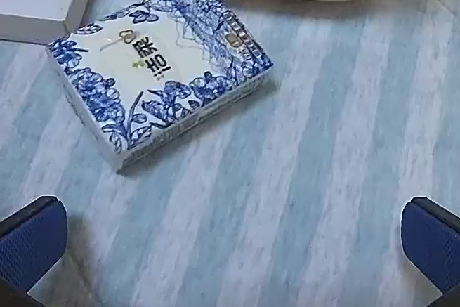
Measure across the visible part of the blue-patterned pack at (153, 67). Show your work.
Physical size ≈ 6.2 cm
Edge pixels: (76, 111), (238, 20)
Size in pixels = √((238 - 76)² + (111 - 20)²) = 186 px
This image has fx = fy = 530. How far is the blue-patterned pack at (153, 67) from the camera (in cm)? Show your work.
Depth = focal length × physical size / size in pixels = 530 × 6.2 / 186 = 17.7 cm
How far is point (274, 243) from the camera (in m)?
0.160
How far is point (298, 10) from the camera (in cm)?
20.8
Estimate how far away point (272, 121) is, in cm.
18.1
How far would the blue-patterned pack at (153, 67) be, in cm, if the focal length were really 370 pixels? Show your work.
Depth = focal length × physical size / size in pixels = 370 × 6.2 / 186 = 12.3 cm
